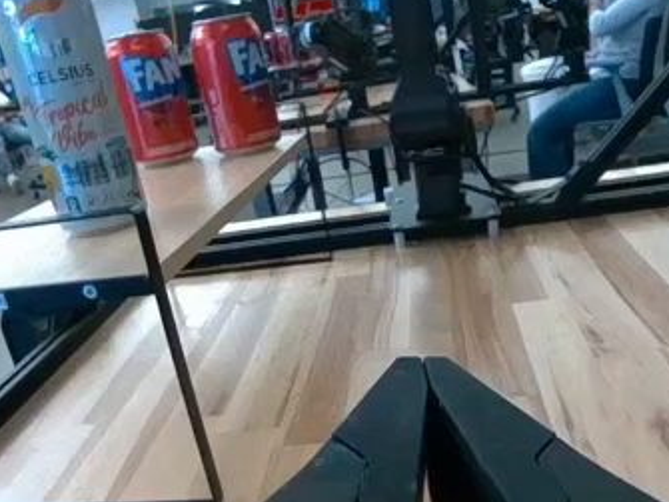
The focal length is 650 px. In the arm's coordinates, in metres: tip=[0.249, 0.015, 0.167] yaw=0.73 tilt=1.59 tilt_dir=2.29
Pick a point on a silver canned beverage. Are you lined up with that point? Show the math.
Silver canned beverage: pixel (60, 95)
Spot straight below the gripper: below the image
Gap right in the image ≈ -0.200 m
Gap up in the image ≈ 0.333 m
Image right, in the arm's axes = (cos(yaw), sin(yaw)) = (cos(0.73), sin(0.73)) = (0.745, 0.667)
Image up, in the arm's axes = (-sin(yaw), cos(yaw)) = (-0.667, 0.745)
Move = gap right × image right + gap up × image up = -0.200 × (0.745, 0.667) + 0.333 × (-0.667, 0.745) = (-0.371, 0.115) m
Goal = tip + move = (0.249, 0.015) + (-0.371, 0.115) = (-0.122, 0.130) m
Distance to move = √((-0.371)² + 0.115²) = 0.388 m
Lined up (within 0.02 m)? 0.388 ≥ 0.02, so no
